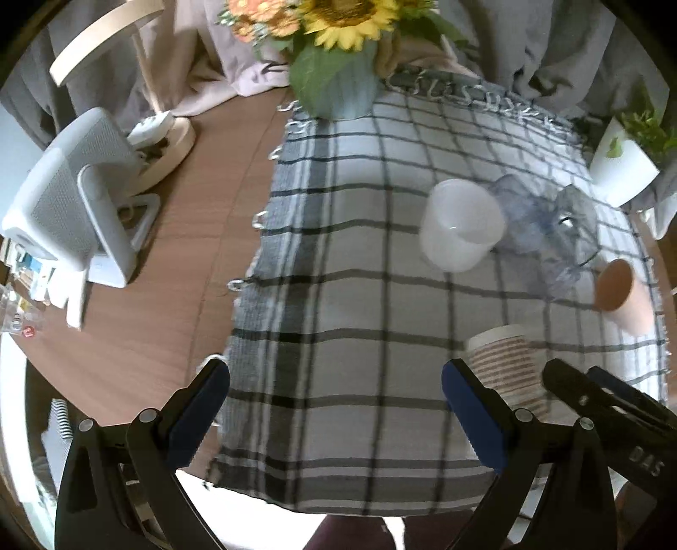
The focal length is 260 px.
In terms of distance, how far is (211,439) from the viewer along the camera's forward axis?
0.18m

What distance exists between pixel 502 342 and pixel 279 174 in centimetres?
28.6

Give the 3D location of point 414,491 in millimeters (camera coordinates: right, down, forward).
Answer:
(65, 169, 158)

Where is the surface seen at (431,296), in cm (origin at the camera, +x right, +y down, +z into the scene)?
(8.6, 0.9, 22.2)

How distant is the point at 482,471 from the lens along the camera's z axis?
0.518ft

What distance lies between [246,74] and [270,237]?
411 millimetres

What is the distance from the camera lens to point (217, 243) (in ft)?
0.85

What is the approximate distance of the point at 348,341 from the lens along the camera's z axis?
0.21 meters

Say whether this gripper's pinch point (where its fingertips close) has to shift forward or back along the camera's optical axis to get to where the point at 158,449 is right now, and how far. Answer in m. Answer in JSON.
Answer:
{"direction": "back", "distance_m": 0.080}

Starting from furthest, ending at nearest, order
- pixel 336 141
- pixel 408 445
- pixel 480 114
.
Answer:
pixel 480 114 → pixel 336 141 → pixel 408 445

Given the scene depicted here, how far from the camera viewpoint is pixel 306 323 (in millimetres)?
218

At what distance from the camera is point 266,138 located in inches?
12.84

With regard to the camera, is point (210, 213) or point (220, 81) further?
point (220, 81)

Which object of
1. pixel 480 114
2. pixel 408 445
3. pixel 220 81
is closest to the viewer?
pixel 408 445

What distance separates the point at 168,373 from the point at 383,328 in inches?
8.35

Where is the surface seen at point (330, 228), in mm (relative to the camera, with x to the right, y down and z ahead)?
(-5, -57, 251)

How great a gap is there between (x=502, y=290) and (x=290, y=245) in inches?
8.46

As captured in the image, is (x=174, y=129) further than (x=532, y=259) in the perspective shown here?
Yes

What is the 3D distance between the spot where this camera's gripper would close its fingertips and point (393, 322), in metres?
0.10

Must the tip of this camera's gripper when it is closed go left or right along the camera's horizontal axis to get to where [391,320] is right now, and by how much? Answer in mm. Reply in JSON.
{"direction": "right", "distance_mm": 48}

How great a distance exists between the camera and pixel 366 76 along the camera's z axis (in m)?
0.26

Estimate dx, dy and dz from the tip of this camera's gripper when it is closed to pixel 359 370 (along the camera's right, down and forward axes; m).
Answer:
(0.020, 0.033, 0.071)

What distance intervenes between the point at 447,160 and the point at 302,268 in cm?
23.5

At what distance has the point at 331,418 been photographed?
0.19 meters

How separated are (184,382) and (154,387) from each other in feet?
0.14

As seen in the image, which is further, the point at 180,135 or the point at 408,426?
the point at 180,135

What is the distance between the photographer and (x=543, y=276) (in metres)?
0.18
